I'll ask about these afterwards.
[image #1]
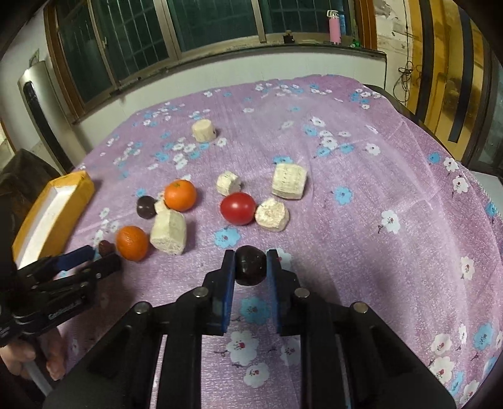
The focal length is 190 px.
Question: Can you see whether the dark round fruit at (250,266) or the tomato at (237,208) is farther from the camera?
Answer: The tomato.

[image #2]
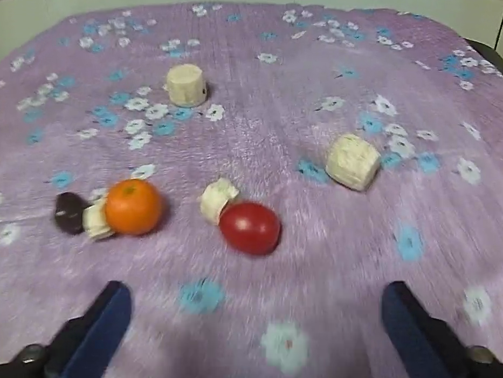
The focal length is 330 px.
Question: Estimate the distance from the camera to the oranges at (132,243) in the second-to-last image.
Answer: 15.0cm.

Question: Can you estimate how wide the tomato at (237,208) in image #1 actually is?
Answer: 3.3cm.

